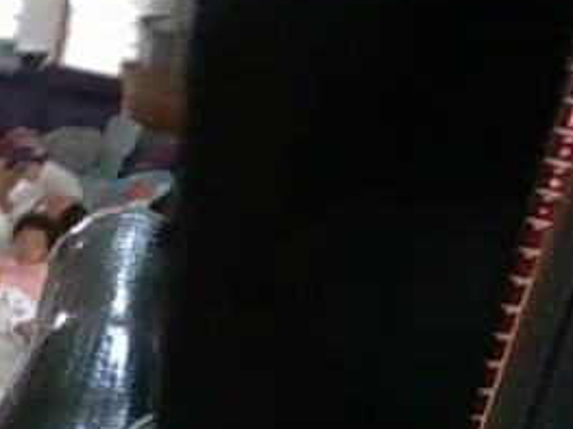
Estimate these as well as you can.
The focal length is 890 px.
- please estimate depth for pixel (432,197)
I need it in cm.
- about 5.6 cm
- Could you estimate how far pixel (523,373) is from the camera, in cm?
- about 70.1 cm
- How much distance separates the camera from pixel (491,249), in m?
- about 0.057 m
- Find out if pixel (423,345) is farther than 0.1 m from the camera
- no
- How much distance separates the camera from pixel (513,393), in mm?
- about 715 mm
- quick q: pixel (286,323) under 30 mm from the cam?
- no
